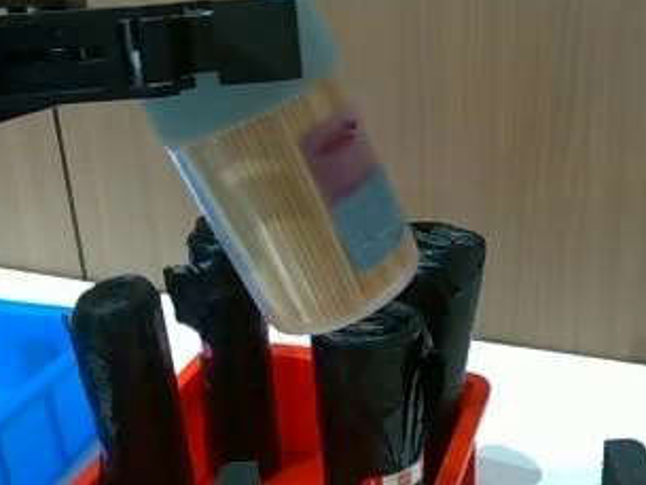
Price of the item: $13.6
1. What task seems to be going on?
Moving a container with a gripper
2. Tell me the distance between the camera and the small label at pixel (337, 149). Use centimeters.
About 20.8 centimeters
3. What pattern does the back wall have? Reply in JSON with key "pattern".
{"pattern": "wood grain"}
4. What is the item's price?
$13.6
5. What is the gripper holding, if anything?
A clear container of toothpicks
